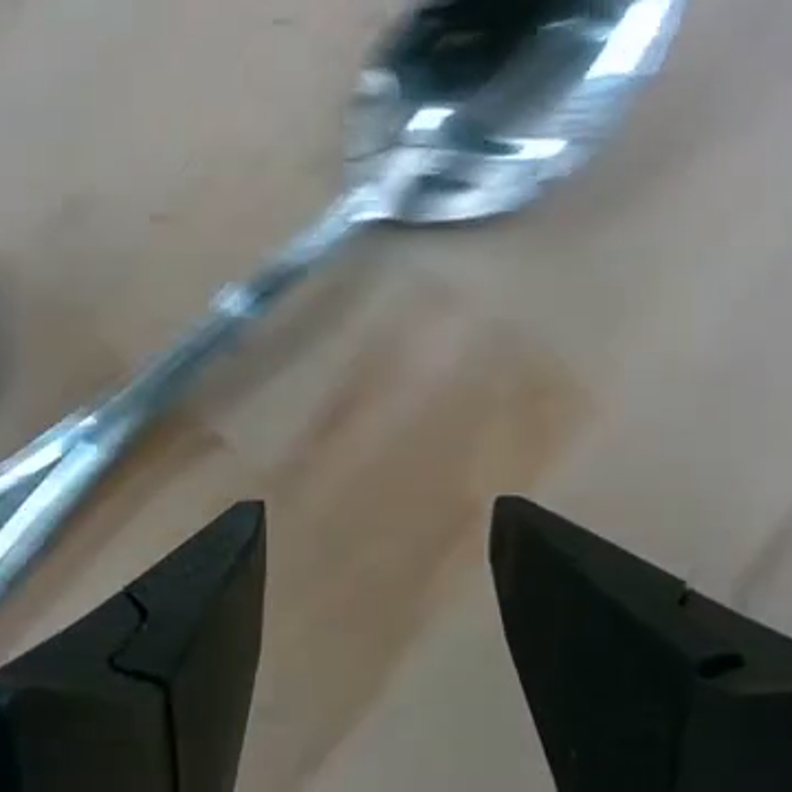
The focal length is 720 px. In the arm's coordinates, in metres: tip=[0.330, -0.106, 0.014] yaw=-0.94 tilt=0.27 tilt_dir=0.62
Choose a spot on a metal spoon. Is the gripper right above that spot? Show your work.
Metal spoon: pixel (190, 348)
Going straight down, the gripper lands at: (367, 491)
Gap right in the picture ≈ -0.033 m
Gap up in the picture ≈ 0.028 m
Picture right, in the arm's axes = (cos(yaw), sin(yaw)) = (cos(-0.94), sin(-0.94)) = (0.590, -0.808)
Picture up, in the arm's axes = (-sin(yaw), cos(yaw)) = (0.808, 0.590)
Move = gap right × picture right + gap up × picture up = -0.033 × (0.590, -0.808) + 0.028 × (0.808, 0.590) = (0.003, 0.043) m
New position = tip + move = (0.330, -0.106) + (0.003, 0.043) = (0.333, -0.063) m
Length of the move = √(0.003² + 0.043²) = 0.043 m
Lined up (within 0.02 m)? 0.043 ≥ 0.02, so no
